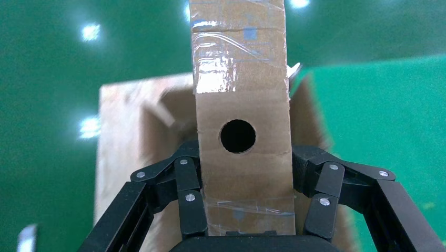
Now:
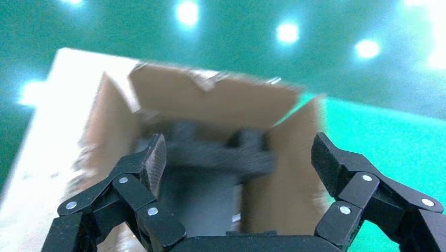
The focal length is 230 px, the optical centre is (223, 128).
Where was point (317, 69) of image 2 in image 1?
[328, 32]
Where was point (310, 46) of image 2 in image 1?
[316, 13]
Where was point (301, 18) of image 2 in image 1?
out of view
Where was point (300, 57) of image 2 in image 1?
[308, 26]
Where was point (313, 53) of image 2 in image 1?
[320, 18]
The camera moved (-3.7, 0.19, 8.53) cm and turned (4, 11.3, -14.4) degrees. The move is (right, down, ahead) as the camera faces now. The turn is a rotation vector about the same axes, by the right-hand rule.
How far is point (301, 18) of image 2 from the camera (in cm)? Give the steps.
In image 1: out of view, so can't triangulate
Depth ≈ 61.1 cm
